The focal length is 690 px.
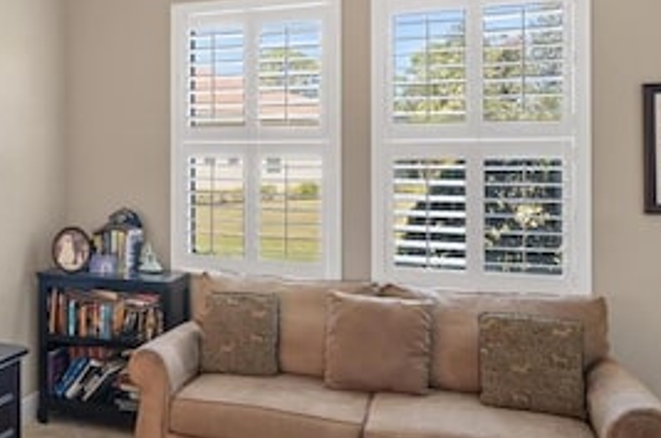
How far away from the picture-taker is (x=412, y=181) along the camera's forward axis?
3.74 meters

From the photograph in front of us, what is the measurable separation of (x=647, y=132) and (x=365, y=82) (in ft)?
4.23

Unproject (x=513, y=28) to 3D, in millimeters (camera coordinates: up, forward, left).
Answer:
(943, 3594, -860)

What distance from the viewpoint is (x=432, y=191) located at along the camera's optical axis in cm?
372

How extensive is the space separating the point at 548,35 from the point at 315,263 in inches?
63.6

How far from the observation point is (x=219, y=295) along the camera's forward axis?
3433 millimetres

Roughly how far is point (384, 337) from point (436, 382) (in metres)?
0.32

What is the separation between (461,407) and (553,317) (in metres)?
0.59

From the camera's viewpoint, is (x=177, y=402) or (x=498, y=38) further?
(x=498, y=38)

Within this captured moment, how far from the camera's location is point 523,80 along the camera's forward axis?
11.8 ft

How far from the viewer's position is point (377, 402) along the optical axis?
3.10 meters

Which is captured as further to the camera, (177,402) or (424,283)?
(424,283)

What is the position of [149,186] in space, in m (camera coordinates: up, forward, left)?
(0.19, 4.01, 1.08)

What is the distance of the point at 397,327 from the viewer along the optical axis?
3.23 metres

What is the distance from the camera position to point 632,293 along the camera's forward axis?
3582 millimetres

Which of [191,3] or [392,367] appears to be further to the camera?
[191,3]

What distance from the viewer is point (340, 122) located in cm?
378

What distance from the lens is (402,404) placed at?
3.07 metres

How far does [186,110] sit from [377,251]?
1.35m

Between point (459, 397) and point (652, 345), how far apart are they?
98 centimetres

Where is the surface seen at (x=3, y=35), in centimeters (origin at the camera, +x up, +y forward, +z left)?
(99, 344, 177)
